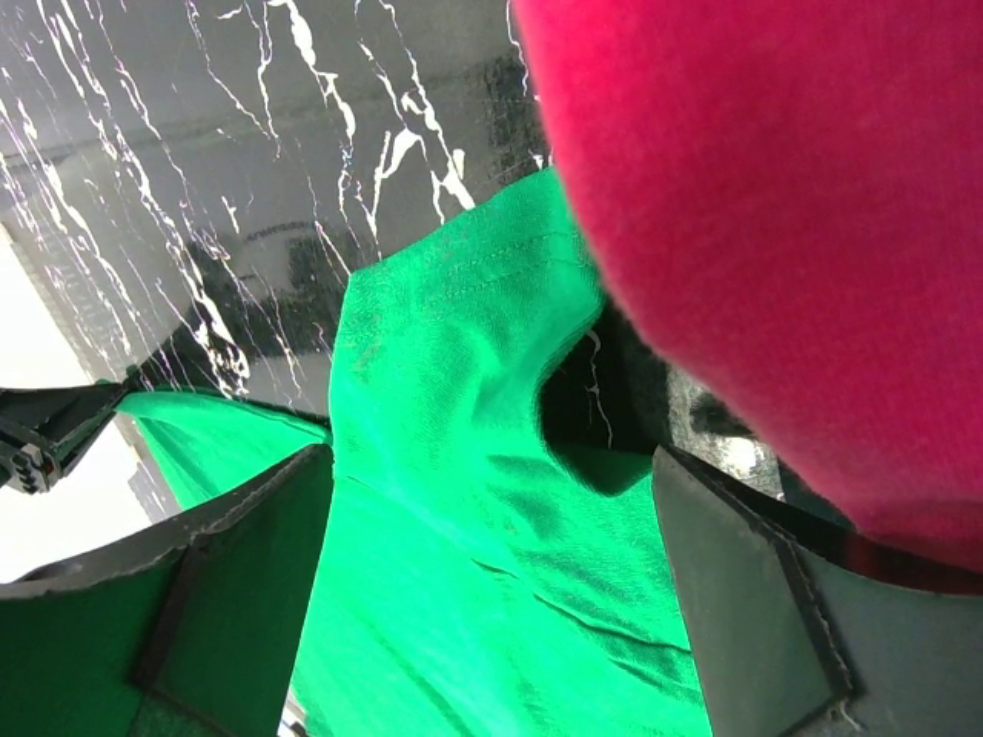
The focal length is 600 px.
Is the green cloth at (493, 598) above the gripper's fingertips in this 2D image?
no
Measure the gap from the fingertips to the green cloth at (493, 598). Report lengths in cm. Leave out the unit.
13.4
